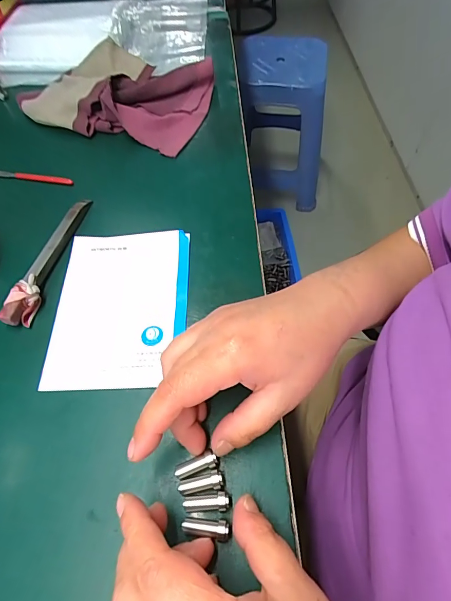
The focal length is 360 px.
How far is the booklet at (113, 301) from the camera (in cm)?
29.3
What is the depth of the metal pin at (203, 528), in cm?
20.7
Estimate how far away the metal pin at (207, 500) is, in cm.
21.4
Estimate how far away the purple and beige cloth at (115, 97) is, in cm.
42.2
